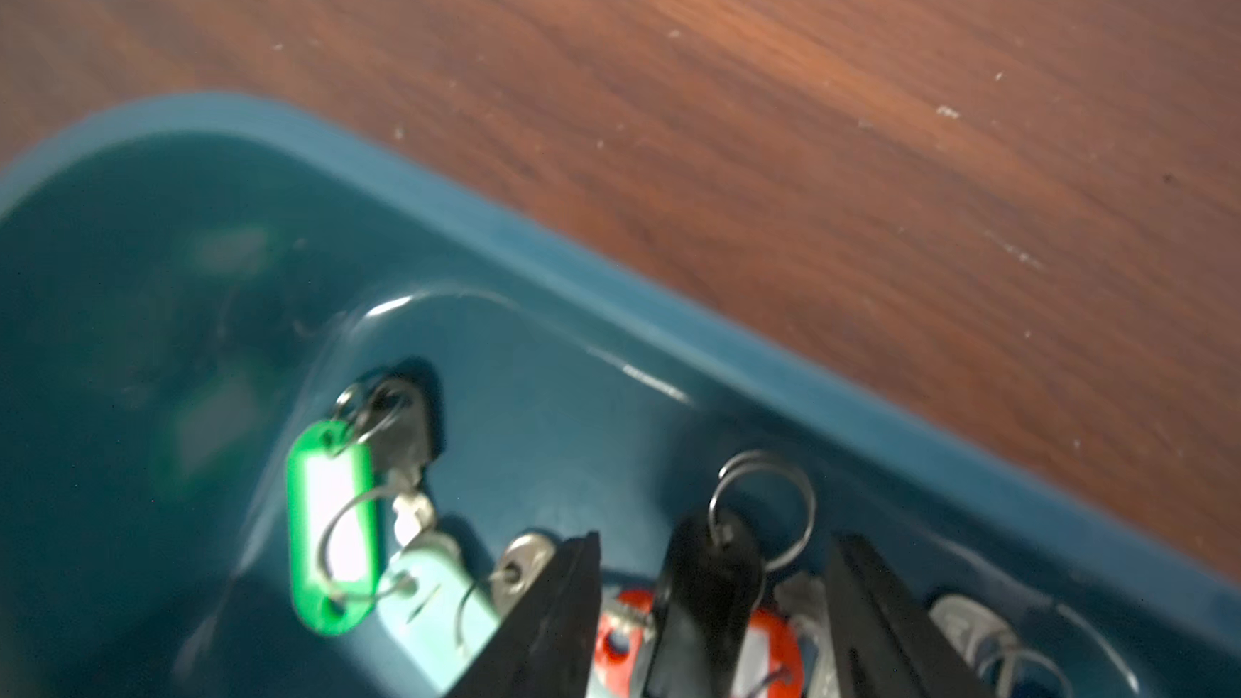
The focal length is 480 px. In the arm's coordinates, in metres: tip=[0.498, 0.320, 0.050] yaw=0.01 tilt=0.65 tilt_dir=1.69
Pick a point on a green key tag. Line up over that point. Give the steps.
Green key tag: pixel (328, 461)
Where the gripper would land: (698, 545)
Offset right in the image ≈ -0.091 m
Offset up in the image ≈ 0.015 m
Image right, in the arm's axes = (cos(yaw), sin(yaw)) = (cos(0.01), sin(0.01)) = (1.000, 0.010)
Image up, in the arm's axes = (-sin(yaw), cos(yaw)) = (-0.010, 1.000)
Move = offset right * image right + offset up * image up = -0.091 * (1.000, 0.010) + 0.015 * (-0.010, 1.000) = (-0.091, 0.014) m
Target = tip + move = (0.498, 0.320) + (-0.091, 0.014) = (0.407, 0.334) m
Length of the move = sqrt((-0.091)^2 + 0.014^2) = 0.092 m
Lined up before the move (within 0.02 m)? 0.092 >= 0.02, so no
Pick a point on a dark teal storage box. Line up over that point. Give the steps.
Dark teal storage box: pixel (224, 258)
Where the gripper would land: (698, 545)
Offset right in the image ≈ -0.090 m
Offset up in the image ≈ 0.055 m
Image right, in the arm's axes = (cos(yaw), sin(yaw)) = (cos(0.01), sin(0.01)) = (1.000, 0.010)
Image up, in the arm's axes = (-sin(yaw), cos(yaw)) = (-0.010, 1.000)
Move = offset right * image right + offset up * image up = -0.090 * (1.000, 0.010) + 0.055 * (-0.010, 1.000) = (-0.091, 0.054) m
Target = tip + move = (0.498, 0.320) + (-0.091, 0.054) = (0.407, 0.374) m
Length of the move = sqrt((-0.091)^2 + 0.054^2) = 0.106 m
Lined up before the move (within 0.02 m)? 0.106 >= 0.02, so no
